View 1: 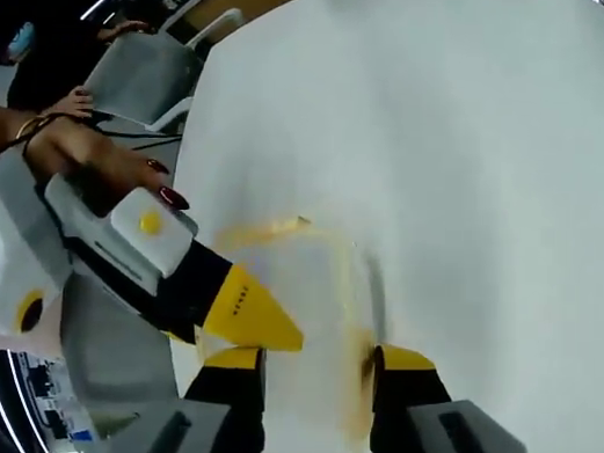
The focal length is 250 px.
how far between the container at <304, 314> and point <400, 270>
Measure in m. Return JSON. {"answer_m": 0.085}
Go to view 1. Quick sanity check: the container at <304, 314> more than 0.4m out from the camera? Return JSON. {"answer": false}
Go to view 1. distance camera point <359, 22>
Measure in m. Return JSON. {"answer_m": 0.230}
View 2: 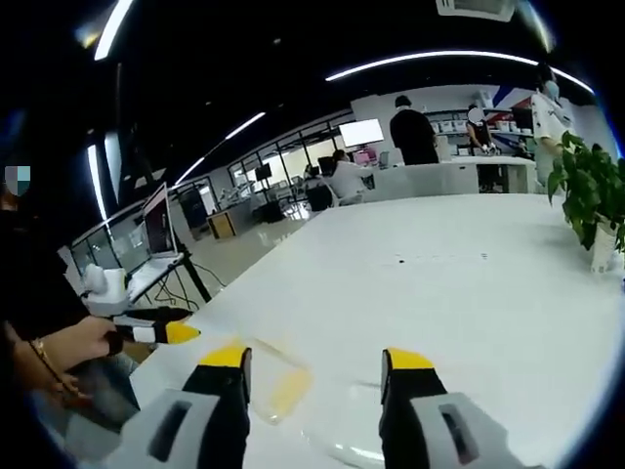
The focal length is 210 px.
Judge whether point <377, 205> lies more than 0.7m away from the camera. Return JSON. {"answer": true}
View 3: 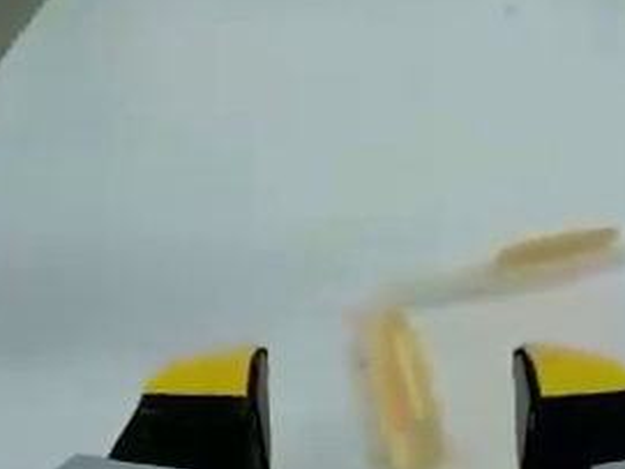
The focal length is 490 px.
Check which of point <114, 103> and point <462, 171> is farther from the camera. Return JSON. {"answer": "point <114, 103>"}
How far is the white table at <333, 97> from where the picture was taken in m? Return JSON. {"answer_m": 0.317}
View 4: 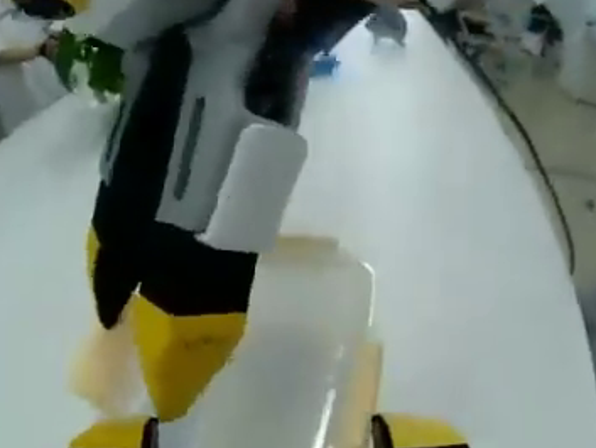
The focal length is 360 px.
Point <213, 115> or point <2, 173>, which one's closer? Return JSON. {"answer": "point <213, 115>"}
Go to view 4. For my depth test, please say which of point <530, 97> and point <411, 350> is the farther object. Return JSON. {"answer": "point <530, 97>"}
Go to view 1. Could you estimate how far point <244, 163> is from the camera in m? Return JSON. {"answer_m": 0.258}
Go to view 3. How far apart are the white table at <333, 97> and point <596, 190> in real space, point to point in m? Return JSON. {"answer_m": 0.178}
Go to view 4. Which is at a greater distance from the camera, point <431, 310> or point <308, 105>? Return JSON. {"answer": "point <308, 105>"}
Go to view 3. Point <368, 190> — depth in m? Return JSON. {"answer_m": 0.255}
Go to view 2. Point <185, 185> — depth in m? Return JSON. {"answer_m": 4.709}
